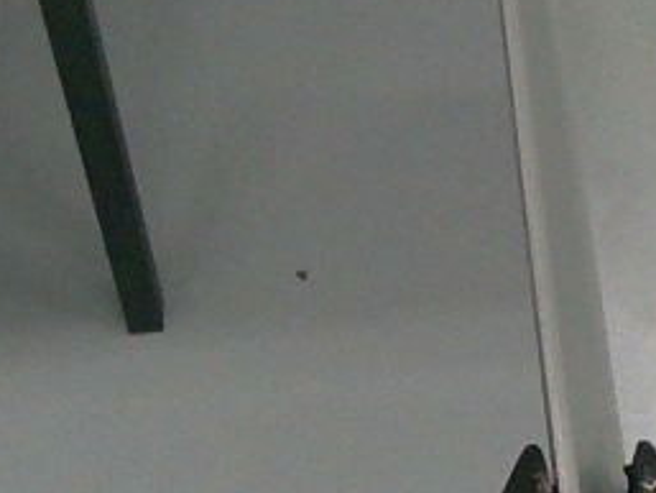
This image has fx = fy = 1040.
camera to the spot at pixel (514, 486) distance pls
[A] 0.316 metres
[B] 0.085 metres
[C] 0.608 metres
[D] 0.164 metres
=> B
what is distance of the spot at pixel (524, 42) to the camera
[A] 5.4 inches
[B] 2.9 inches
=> A
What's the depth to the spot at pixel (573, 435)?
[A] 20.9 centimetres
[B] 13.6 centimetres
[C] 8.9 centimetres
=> C
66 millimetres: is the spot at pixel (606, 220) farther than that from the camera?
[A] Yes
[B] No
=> A
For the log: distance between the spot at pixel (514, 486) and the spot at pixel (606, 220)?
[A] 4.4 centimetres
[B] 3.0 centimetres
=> A
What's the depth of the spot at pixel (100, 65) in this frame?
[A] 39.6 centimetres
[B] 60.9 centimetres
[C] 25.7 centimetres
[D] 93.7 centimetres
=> D
